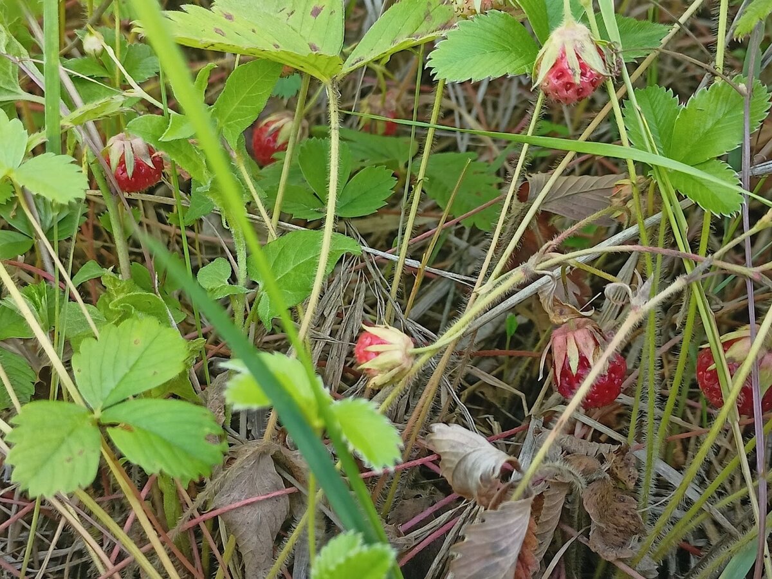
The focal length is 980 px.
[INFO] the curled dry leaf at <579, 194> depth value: 8.0 in.
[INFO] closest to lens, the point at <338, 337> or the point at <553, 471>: The point at <553, 471>.
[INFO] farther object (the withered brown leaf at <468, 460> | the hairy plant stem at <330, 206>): The hairy plant stem.
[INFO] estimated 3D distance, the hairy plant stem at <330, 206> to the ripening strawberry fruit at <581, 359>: 2.0 in.
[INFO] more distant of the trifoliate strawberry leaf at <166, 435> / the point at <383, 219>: The point at <383, 219>.
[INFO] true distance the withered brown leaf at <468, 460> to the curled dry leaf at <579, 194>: 3.0 in.
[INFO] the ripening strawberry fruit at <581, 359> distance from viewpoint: 6.6 in.
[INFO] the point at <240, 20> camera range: 7.0 in.
